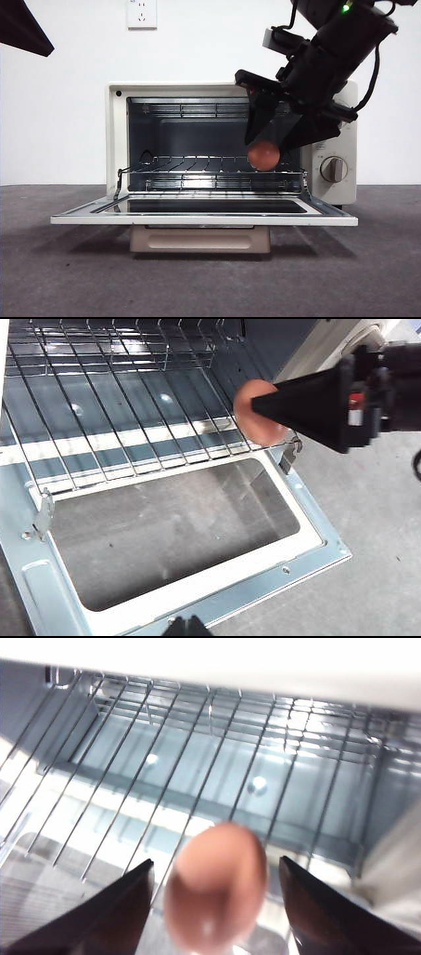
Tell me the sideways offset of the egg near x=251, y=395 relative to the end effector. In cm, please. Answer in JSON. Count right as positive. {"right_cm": 5.2}
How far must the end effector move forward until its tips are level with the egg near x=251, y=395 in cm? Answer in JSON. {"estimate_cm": 26.0}
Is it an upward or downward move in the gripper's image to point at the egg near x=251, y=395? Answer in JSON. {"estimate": "up"}
